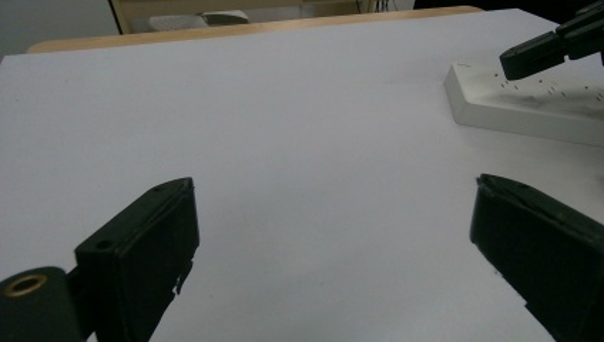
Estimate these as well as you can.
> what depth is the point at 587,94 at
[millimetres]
297
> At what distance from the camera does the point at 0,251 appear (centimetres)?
17.2
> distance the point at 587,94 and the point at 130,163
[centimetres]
41.5
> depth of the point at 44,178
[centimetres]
21.2
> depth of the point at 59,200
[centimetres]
20.0
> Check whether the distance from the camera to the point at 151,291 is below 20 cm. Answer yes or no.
yes
